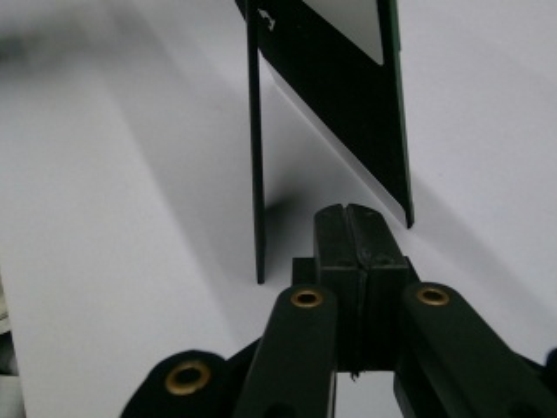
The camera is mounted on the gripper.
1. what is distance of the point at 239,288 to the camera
21.3cm
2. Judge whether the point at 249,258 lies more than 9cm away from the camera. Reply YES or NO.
YES
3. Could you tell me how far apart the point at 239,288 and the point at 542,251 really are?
17.0cm
